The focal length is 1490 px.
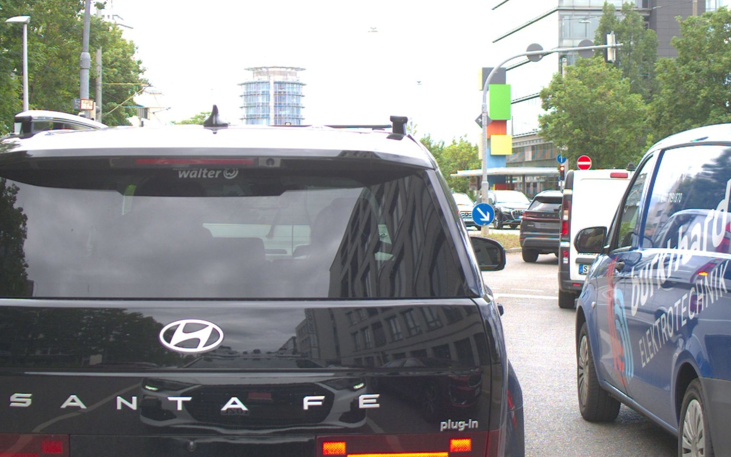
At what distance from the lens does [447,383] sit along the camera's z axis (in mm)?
3864

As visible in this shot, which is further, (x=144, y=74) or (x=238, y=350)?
(x=144, y=74)

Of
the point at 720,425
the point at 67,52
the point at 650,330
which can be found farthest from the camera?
the point at 67,52

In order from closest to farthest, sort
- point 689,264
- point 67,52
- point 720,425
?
point 720,425, point 689,264, point 67,52

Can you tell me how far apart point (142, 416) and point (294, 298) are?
502mm

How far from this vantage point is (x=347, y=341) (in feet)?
12.2

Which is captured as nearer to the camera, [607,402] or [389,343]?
[389,343]

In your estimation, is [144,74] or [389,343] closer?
[389,343]

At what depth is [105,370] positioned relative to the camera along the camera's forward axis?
3829mm

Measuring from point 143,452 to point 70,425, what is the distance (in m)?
0.20

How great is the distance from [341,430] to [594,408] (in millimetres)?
6248

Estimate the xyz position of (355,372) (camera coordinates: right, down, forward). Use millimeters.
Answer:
(-25, 367, 3827)

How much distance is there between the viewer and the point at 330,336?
3831mm

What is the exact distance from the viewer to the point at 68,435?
381 centimetres

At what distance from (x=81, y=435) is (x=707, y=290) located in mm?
3730

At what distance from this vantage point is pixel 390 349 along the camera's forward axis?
3853mm

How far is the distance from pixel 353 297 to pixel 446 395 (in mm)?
358

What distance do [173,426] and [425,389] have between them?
0.65 m

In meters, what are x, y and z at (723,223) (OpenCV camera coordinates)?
(1.65, -0.02, 6.87)

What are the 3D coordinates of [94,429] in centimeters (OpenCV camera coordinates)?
(-69, 51, 378)

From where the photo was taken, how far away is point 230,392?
380 centimetres

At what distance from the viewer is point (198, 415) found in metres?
3.87

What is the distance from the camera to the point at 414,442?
380 centimetres
